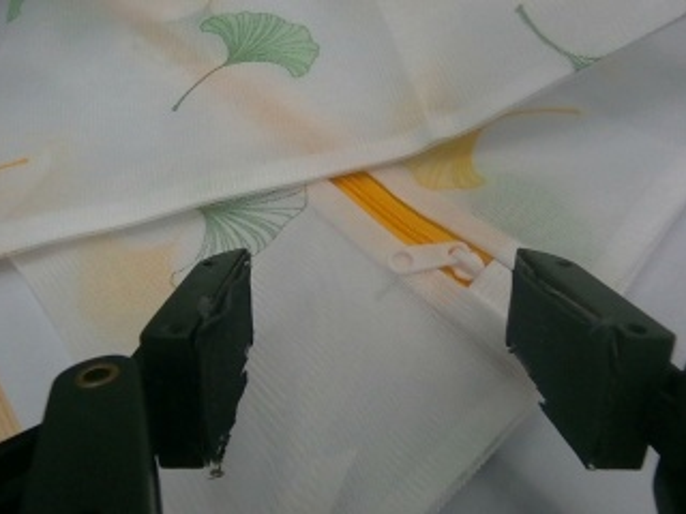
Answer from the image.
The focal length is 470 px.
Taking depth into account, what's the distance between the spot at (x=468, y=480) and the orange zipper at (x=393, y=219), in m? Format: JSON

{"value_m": 0.071}

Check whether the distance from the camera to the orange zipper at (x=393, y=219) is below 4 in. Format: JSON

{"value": false}

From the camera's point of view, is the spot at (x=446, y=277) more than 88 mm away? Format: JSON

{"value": true}

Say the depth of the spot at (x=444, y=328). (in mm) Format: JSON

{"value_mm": 121}

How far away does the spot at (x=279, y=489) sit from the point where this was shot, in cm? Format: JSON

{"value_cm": 10.8}

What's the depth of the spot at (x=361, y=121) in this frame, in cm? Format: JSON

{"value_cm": 15.8}

